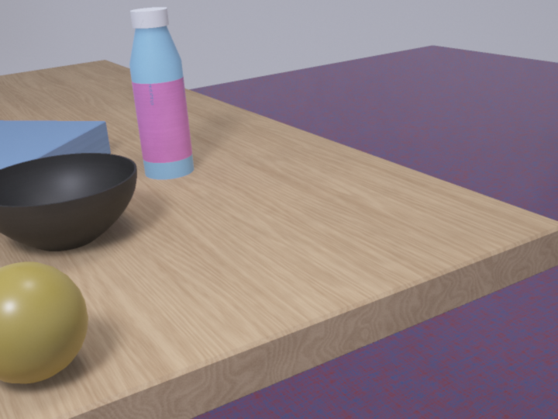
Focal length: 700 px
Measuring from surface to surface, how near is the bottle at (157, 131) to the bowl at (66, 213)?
Approximately 7.1 cm
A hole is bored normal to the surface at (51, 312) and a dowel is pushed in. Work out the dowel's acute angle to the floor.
Approximately 27 deg
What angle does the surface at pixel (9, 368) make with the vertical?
Approximately 15 deg
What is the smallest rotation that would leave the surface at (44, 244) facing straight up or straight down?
Approximately 43 deg
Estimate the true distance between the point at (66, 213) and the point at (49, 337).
Approximately 14.0 cm
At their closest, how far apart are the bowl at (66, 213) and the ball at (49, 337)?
Approximately 8.6 cm
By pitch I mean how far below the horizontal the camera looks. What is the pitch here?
Approximately 22 deg
